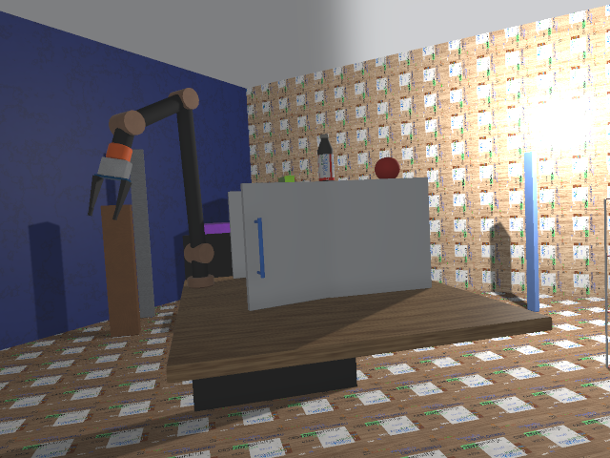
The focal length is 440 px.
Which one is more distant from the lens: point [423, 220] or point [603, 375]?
point [603, 375]

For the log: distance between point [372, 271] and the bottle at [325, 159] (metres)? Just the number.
0.42

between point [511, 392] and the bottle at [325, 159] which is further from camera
point [511, 392]

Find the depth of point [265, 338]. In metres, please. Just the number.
0.90

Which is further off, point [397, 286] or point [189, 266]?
point [189, 266]

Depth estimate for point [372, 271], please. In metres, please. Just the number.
1.28

